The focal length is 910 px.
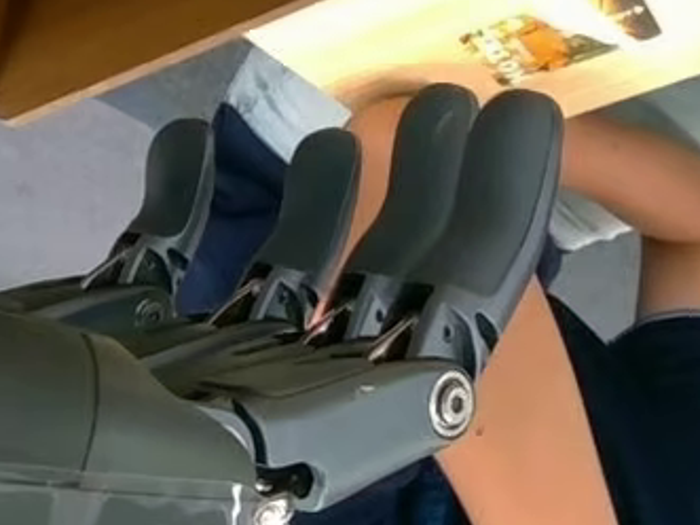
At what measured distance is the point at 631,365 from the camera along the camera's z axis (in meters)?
0.79

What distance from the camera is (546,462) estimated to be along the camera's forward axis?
0.44 metres

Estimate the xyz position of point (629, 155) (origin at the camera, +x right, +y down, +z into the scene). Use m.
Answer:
(0.231, -0.089, 0.744)

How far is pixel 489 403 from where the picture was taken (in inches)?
17.33

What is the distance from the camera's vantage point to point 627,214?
0.78m

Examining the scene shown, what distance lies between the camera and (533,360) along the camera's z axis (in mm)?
445

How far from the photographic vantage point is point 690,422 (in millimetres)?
752

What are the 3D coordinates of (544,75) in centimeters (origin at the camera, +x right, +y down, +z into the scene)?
(10.2, -9.8, 46.9)

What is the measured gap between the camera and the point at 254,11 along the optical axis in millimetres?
196

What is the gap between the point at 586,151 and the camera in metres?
0.73

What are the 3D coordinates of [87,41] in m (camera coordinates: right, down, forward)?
(-0.066, -0.056, 0.225)

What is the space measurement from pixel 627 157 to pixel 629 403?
0.655 ft

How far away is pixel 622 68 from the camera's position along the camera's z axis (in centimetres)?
46.6
